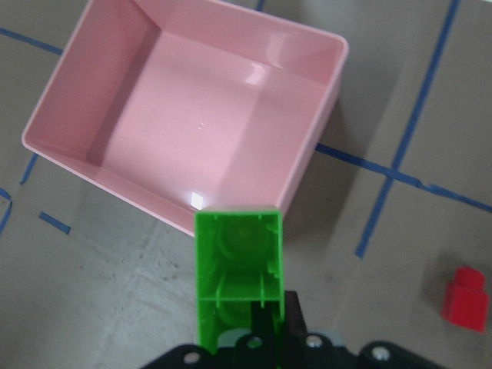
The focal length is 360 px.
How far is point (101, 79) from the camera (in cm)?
49.0
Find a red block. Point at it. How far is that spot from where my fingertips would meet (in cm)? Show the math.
Where the fingertips would meet: pixel (273, 313), depth ≈ 16.0 cm
Red block: pixel (465, 307), depth ≈ 34.9 cm
Ahead = object depth - fingertip depth = 34.9 - 16.0 = 18.9 cm
Right of the fingertips ≈ 20.2 cm
Down from the fingertips ≈ 6.3 cm
Distance = sqrt(ahead^2 + right^2 + down^2) = sqrt(18.9^2 + 20.2^2 + 6.3^2) = 28.4 cm
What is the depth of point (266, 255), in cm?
17.6
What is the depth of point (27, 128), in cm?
42.6
